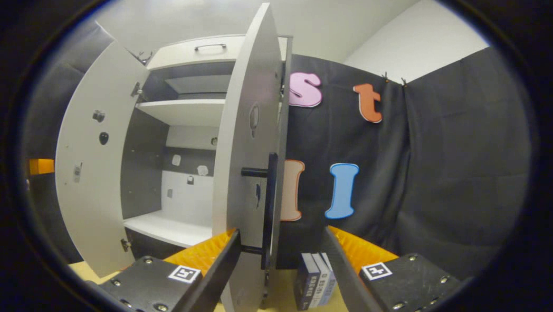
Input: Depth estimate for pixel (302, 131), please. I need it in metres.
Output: 0.712
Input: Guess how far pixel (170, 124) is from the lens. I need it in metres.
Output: 0.605
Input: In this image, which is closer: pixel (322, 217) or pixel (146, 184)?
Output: pixel (146, 184)
